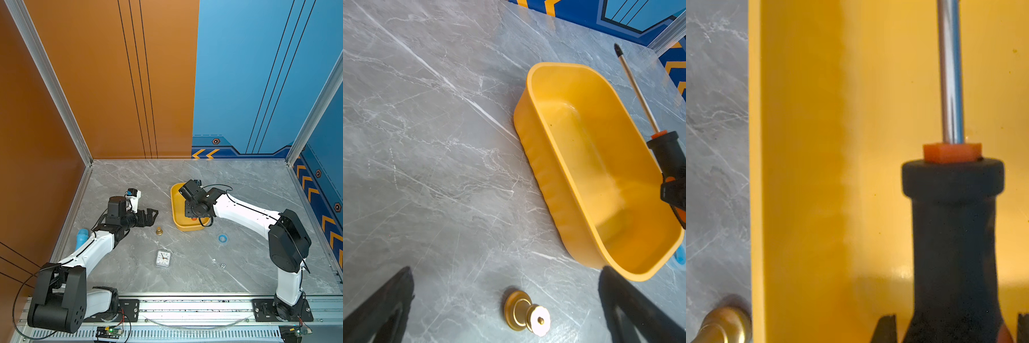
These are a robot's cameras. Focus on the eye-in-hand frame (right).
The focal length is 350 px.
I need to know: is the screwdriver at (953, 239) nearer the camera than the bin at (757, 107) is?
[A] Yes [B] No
A
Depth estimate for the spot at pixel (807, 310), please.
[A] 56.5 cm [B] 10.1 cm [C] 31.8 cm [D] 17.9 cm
D
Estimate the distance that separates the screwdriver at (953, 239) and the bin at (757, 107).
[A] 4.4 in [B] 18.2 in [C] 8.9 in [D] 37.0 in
A
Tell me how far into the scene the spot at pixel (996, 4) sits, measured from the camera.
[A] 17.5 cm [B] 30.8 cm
A
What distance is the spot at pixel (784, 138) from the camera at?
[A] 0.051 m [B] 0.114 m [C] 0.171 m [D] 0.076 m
C
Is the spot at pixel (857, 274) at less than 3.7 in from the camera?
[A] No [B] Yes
A
